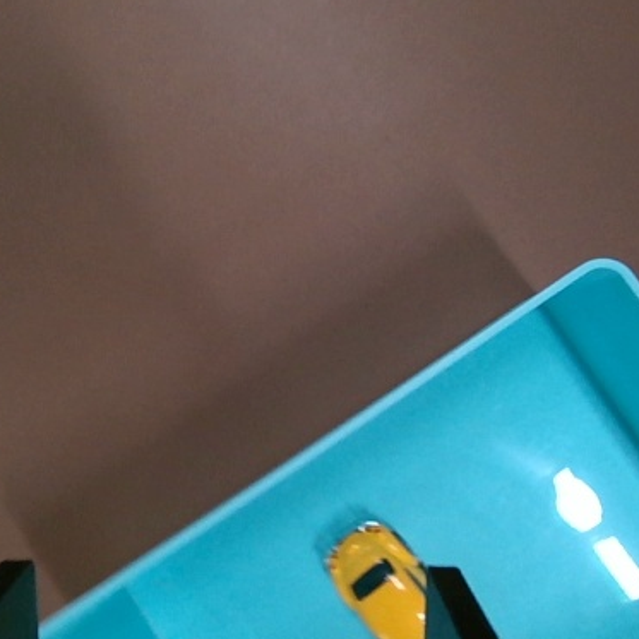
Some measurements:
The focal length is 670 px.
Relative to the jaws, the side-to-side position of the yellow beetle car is 6.4cm right.
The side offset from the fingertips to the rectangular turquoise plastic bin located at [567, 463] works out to 17.5cm right.
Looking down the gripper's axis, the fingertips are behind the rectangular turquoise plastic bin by 20.3cm.
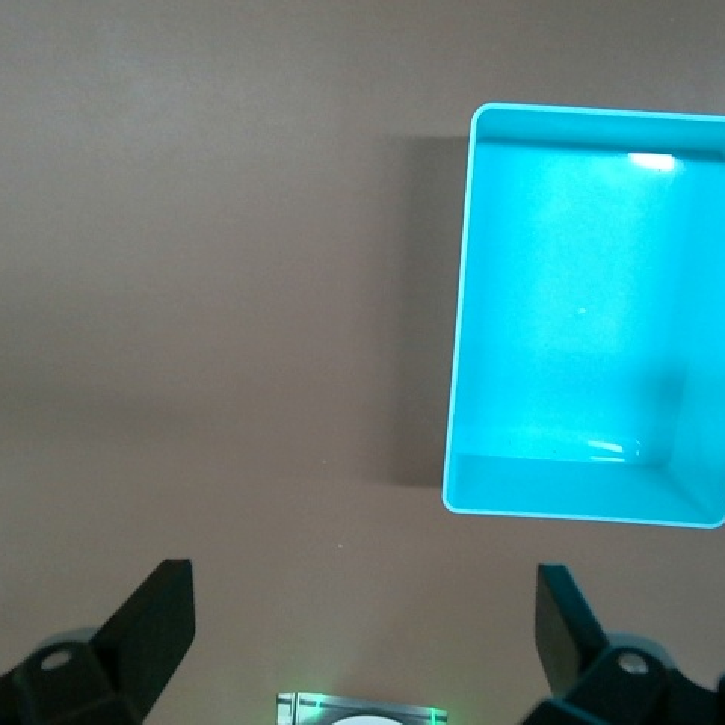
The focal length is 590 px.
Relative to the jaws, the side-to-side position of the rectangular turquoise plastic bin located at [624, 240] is 20.9cm right.
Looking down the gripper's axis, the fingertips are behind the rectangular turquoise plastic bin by 37.7cm.
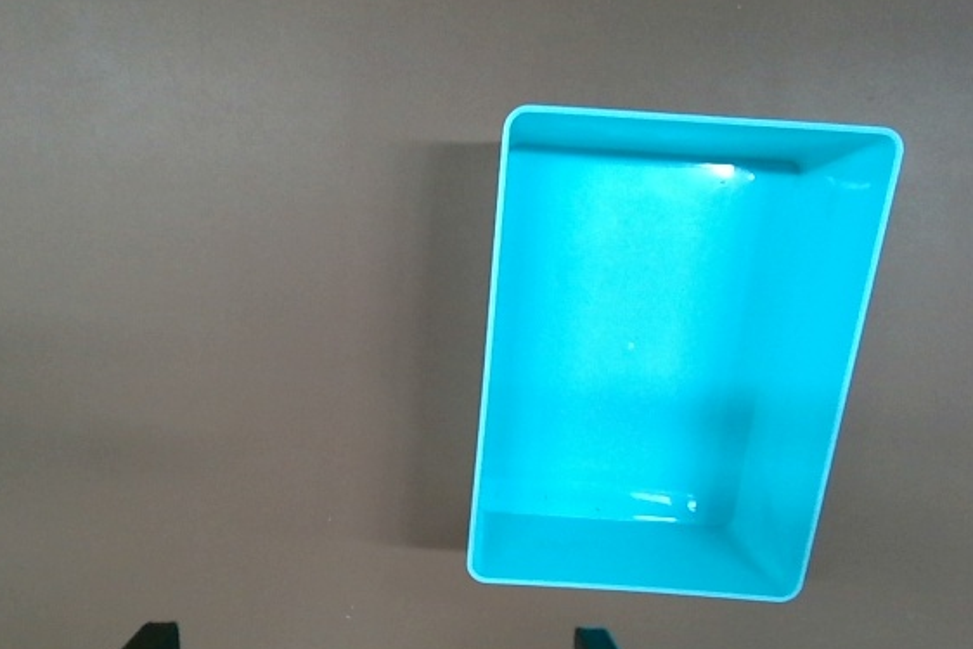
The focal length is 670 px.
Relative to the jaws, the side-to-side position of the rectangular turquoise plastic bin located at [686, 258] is 21.4cm right.
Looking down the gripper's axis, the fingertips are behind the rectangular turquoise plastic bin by 36.5cm.
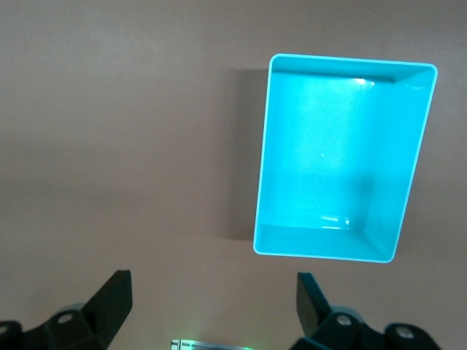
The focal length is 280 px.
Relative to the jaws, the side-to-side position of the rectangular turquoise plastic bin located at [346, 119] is 21.8cm right.
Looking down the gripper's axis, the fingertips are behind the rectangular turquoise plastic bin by 36.6cm.
